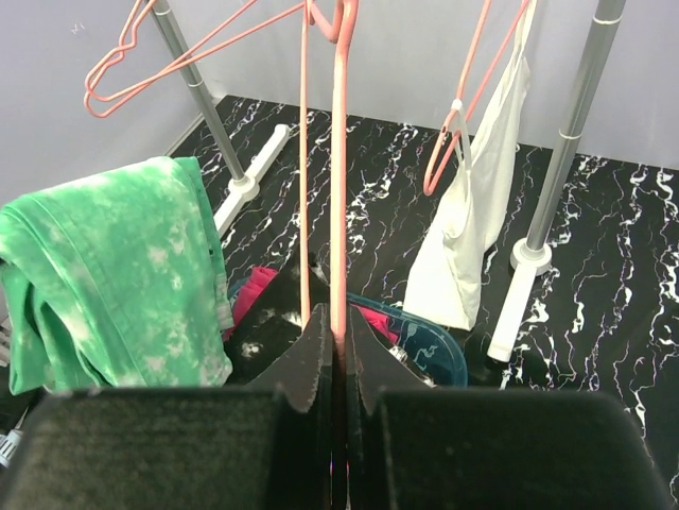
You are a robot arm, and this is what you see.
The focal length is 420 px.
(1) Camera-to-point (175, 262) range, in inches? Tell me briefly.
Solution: The distance between the lens and point (175, 262) is 16.8 in.
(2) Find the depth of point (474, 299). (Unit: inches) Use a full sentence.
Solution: From where the picture was taken, point (474, 299) is about 22.3 in away.
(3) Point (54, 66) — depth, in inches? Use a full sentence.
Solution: From the viewpoint of this photo, point (54, 66) is 30.6 in away.
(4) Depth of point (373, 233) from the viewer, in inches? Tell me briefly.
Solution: The camera sees point (373, 233) at a depth of 29.3 in.
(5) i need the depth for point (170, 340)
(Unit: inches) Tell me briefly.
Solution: The image puts point (170, 340) at a depth of 16.5 in.
